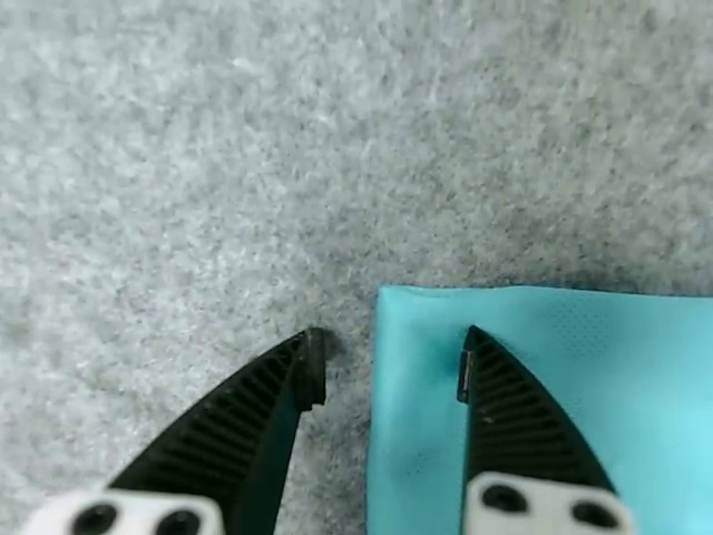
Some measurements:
> So which is further, the point at (35, 126) or the point at (397, 489)?
A. the point at (35, 126)
B. the point at (397, 489)
B. the point at (397, 489)
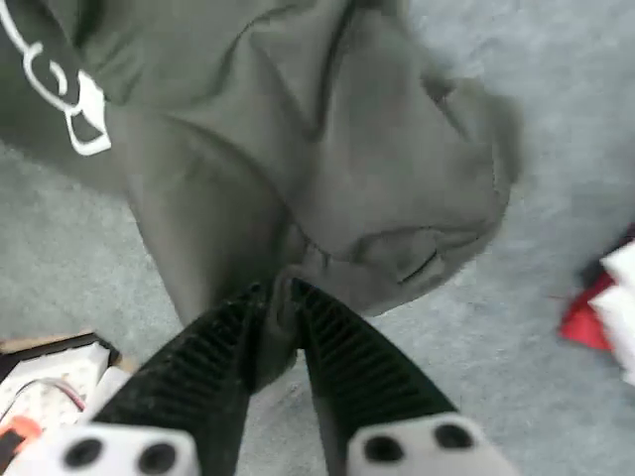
> So which is further, the olive shirt at (377, 169) or the point at (597, 414)?
A. the point at (597, 414)
B. the olive shirt at (377, 169)
A. the point at (597, 414)
